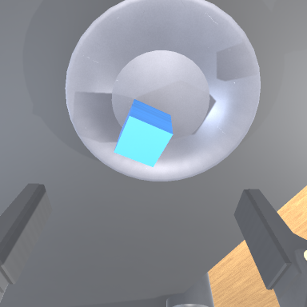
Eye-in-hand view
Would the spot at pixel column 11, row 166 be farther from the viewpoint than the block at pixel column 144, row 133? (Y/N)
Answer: Y.
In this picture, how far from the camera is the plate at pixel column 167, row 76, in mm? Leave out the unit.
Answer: 153
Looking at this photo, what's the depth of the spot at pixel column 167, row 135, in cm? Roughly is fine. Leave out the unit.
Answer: 14
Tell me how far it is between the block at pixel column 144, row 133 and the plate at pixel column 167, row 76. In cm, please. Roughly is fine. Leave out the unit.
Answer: 5
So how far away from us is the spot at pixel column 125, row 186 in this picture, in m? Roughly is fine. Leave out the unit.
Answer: 0.22
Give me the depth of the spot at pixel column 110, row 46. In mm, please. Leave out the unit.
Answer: 135
